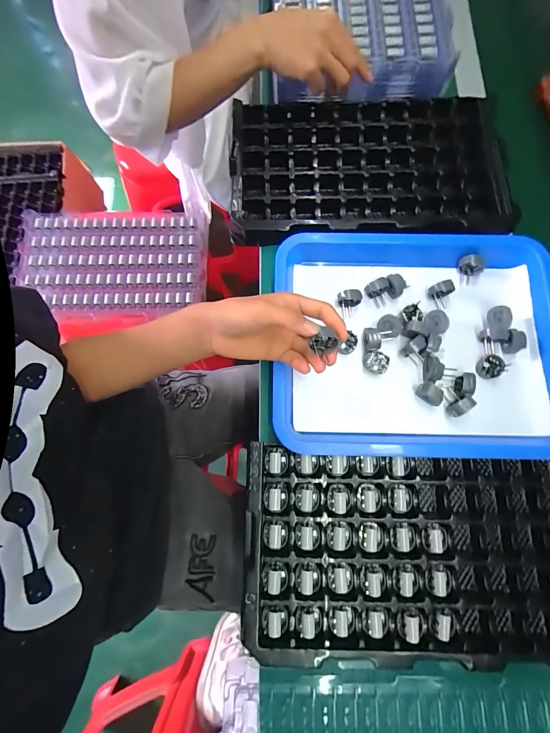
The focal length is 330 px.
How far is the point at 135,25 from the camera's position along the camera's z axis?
354mm

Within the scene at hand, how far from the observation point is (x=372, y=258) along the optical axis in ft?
1.367

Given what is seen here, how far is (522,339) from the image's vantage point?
37.8cm

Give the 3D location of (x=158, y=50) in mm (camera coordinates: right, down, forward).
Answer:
(-135, -365, 377)

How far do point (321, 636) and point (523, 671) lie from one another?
194mm

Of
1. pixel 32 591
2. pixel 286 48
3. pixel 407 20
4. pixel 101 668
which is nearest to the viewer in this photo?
pixel 32 591

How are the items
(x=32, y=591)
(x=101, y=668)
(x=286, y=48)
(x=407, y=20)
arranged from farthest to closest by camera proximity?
(x=101, y=668) > (x=407, y=20) > (x=286, y=48) > (x=32, y=591)

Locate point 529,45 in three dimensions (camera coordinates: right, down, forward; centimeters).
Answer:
(89.1, -112.7, 114.3)

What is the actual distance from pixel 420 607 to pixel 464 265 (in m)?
0.385

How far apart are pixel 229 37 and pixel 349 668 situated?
674 millimetres

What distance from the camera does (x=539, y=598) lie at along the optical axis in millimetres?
321

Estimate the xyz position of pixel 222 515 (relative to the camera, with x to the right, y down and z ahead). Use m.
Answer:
(-0.077, 0.219, 0.481)

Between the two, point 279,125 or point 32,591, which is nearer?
point 32,591

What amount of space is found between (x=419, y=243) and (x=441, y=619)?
40.7 cm

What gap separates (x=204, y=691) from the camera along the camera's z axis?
0.754 meters

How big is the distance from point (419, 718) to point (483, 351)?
0.377m

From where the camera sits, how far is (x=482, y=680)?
30.7 cm

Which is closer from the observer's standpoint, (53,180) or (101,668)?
(53,180)

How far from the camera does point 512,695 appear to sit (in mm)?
305

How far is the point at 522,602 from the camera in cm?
31.6

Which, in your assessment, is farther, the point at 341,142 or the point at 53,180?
the point at 53,180

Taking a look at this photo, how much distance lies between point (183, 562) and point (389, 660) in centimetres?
26.6

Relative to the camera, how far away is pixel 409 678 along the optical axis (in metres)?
0.309
